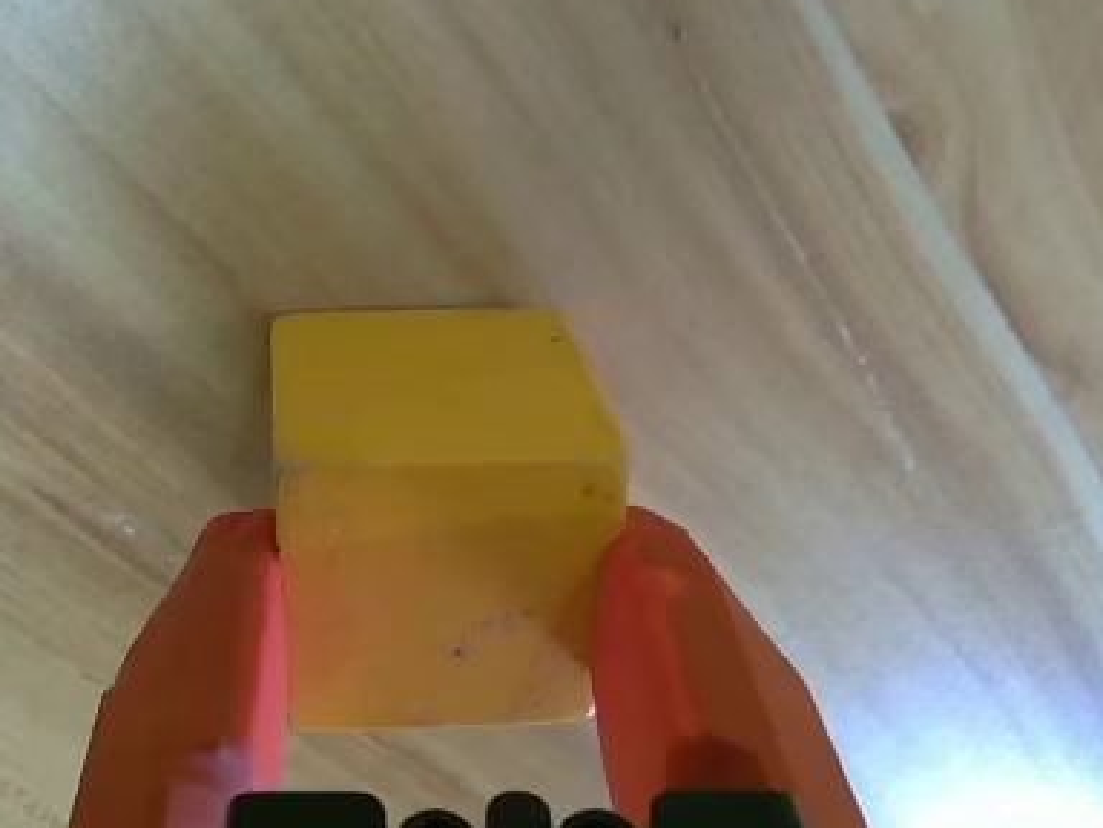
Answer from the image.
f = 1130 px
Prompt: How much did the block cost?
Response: The photo can't tell me that.

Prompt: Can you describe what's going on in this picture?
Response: A yellow block with a few dark marks sits between two reddish-orange gripper fingers. Beneath it is a pale surface with a wood-grain look, and a bright glare shows in the lower right corner.

Prompt: Any idea how wide the yellow cube at pixel (435, 530) is?
Response: 0.039 m

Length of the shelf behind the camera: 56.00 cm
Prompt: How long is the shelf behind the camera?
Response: 56.00 cm

